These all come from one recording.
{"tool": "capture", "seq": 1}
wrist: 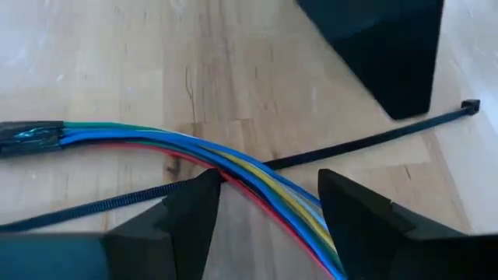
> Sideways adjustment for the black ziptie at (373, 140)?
right: 5 cm
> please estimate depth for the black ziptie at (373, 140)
~13 cm
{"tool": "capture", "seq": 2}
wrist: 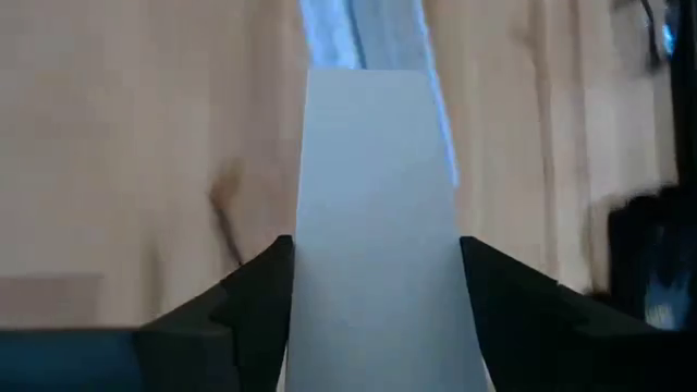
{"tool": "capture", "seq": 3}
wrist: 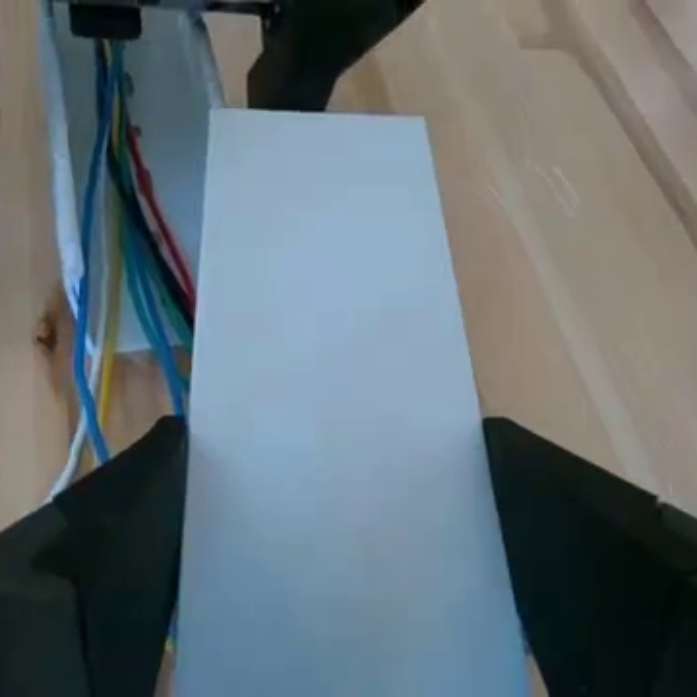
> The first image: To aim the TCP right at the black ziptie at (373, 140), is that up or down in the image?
up
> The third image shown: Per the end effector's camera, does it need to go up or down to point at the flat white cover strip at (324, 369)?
up
